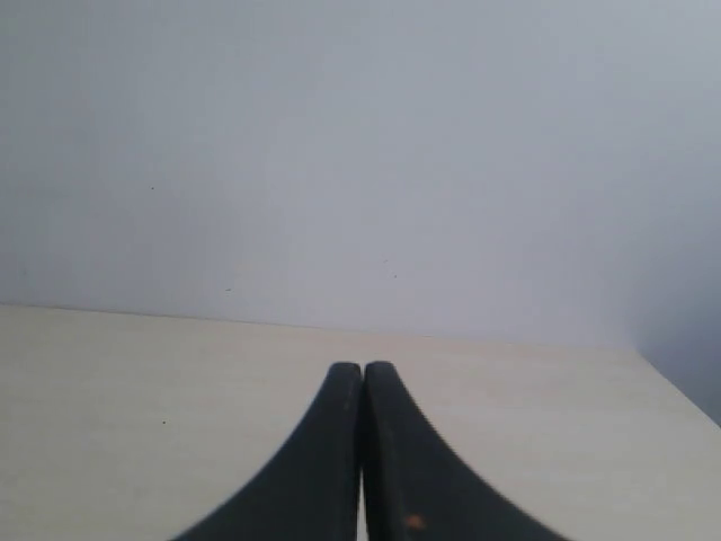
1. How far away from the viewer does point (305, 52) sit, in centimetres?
Maybe 58.9 centimetres.
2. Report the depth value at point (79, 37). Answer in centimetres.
Point (79, 37) sits about 58.4 centimetres away.
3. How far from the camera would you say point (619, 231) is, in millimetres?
About 674 millimetres.
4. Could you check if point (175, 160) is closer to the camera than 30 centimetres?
Nope.
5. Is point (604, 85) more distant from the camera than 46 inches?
Nope.
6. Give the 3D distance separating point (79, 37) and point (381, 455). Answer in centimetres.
Approximately 63.3 centimetres.
